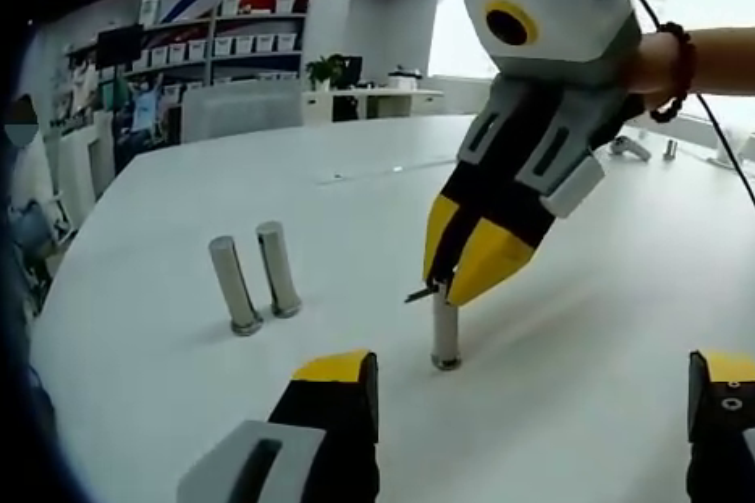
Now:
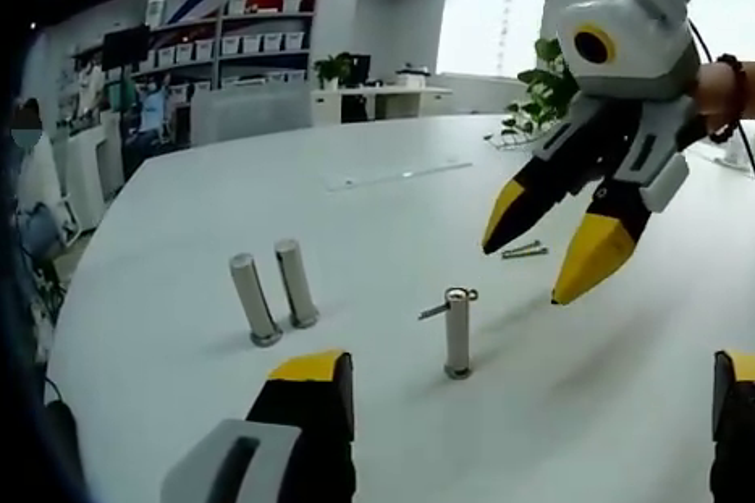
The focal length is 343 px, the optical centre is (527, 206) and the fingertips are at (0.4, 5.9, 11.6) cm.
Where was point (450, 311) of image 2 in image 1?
[437, 296]
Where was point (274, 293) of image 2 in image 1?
[255, 280]
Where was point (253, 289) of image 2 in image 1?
[233, 275]
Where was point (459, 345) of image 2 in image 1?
[447, 335]
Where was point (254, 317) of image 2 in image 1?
[234, 305]
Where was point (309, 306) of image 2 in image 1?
[291, 294]
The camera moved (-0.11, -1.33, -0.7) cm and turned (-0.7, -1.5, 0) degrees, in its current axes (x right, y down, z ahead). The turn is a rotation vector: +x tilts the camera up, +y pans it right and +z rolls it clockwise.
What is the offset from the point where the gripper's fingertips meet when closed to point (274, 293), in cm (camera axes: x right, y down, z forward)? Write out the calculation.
Same point in image 1: (255, 280)
Lens distortion: too large to triangulate
Estimated depth ≈ 22.8 cm
Right of the camera ≈ -21.9 cm
Down from the camera ≈ 7.5 cm
From the fingertips = (right, down, depth) − fingertips = (-21.9, 7.5, 22.8) − (0.4, 5.9, 11.6) = (-22.3, 1.6, 11.2) cm
Is that point where the fingertips would close? no
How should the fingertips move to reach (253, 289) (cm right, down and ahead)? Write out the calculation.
Same point in image 1: (233, 275)
Lens distortion: too large to triangulate
Estimated depth ≈ 16.7 cm
Right of the camera ≈ -18.1 cm
Down from the camera ≈ 5.4 cm
From the fingertips = (right, down, depth) − fingertips = (-18.1, 5.4, 16.7) − (0.4, 5.9, 11.6) = (-18.5, -0.5, 5.1) cm
Is that point where the fingertips would close? no
